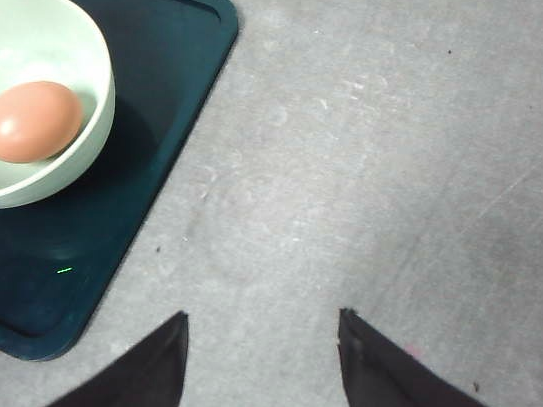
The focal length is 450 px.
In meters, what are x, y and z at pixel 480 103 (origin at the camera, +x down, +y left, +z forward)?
(-0.066, -0.137, 0.304)

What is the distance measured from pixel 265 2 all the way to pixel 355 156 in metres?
0.135

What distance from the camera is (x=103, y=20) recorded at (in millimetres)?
326

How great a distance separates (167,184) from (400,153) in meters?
0.150

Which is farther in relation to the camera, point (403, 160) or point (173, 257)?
point (403, 160)

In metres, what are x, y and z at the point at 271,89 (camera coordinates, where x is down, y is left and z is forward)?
(-0.077, 0.000, 0.309)

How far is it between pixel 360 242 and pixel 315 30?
156mm

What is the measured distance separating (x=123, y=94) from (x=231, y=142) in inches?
3.20

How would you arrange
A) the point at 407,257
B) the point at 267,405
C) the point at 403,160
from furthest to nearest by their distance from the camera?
the point at 403,160 > the point at 407,257 > the point at 267,405

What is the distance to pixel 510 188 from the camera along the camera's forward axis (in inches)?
11.20

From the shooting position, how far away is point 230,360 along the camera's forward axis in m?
0.252

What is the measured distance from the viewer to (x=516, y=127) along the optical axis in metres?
0.298

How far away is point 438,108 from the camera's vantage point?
304 millimetres

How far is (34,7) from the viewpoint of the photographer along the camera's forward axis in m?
0.267

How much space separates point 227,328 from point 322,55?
194mm

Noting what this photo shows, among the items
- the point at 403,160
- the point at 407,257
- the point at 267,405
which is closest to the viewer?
the point at 267,405

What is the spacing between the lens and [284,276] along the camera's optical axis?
0.267 meters

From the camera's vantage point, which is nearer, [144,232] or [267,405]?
[267,405]

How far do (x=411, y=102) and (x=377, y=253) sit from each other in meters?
0.107

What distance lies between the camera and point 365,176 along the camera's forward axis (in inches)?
11.33

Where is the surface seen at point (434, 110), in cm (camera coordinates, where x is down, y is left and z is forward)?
(-6.1, -10.7, 30.3)

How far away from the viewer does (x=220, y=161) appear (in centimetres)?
29.2

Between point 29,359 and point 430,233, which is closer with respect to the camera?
point 29,359
